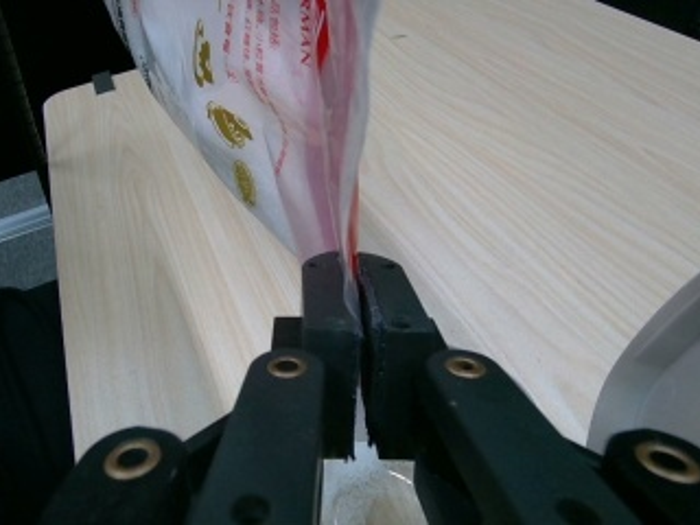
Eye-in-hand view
Which is closer: the point at <22, 169>, the point at <480, 344>?
A. the point at <480, 344>
B. the point at <22, 169>
Answer: A.
Which would the camera see as farther away: the point at <79, 403> or the point at <537, 281>?
A. the point at <537, 281>
B. the point at <79, 403>
Answer: A.
How much farther into the scene does the point at <510, 36> lie than the point at <499, 329>?
A. 22.9 cm
B. 39.0 cm
Answer: A.
